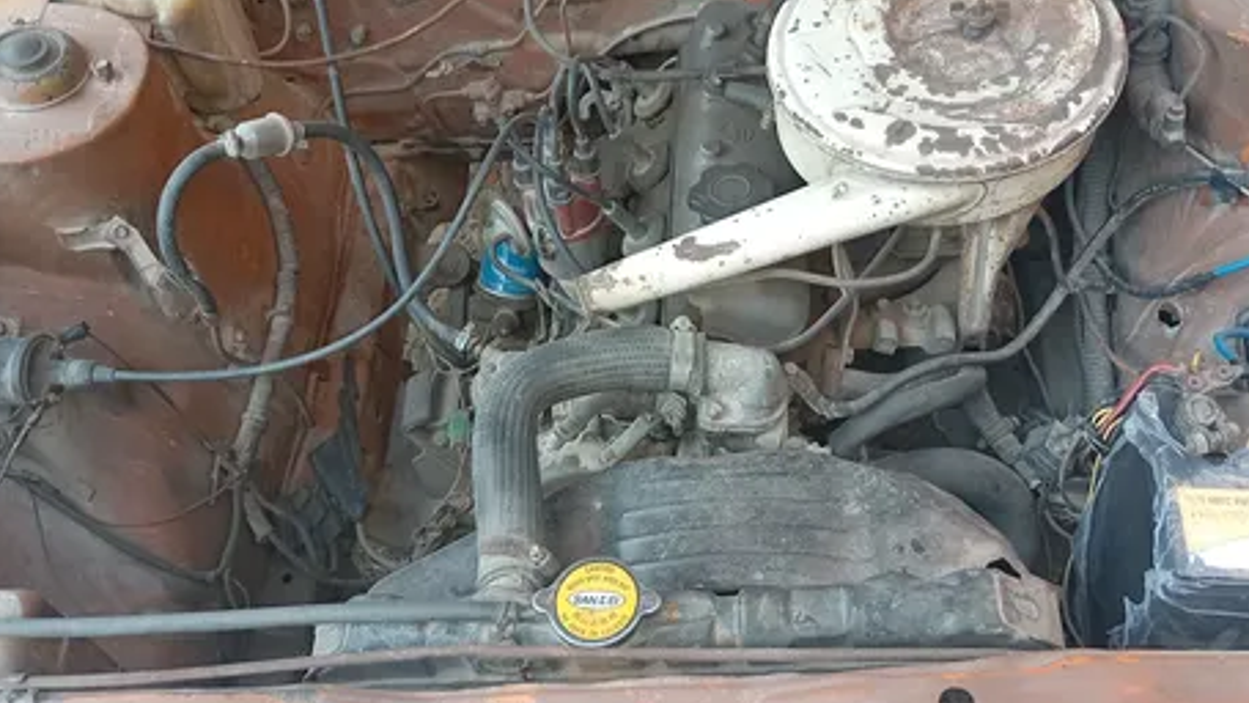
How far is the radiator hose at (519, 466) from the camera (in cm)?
85.7
